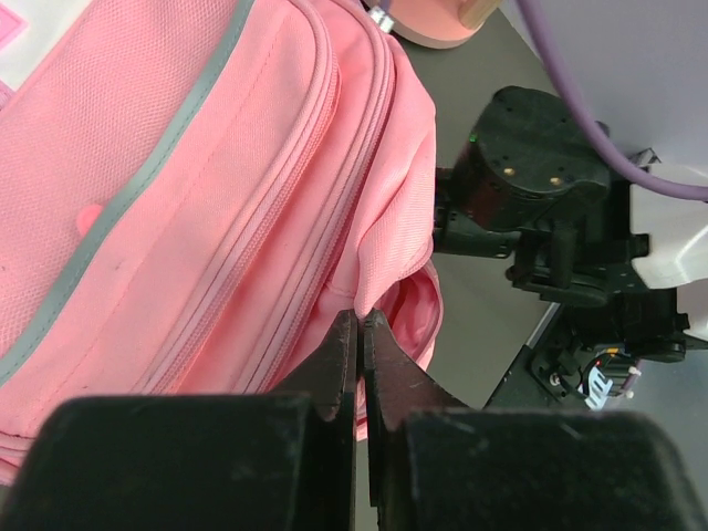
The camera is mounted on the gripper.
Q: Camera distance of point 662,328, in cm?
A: about 38.9 centimetres
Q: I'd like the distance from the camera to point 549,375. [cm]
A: about 48.0 centimetres
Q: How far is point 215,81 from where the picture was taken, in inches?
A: about 7.4 inches
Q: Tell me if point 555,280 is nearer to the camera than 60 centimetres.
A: yes
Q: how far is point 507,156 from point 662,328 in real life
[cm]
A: about 30.0 centimetres
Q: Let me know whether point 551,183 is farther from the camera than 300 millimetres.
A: no
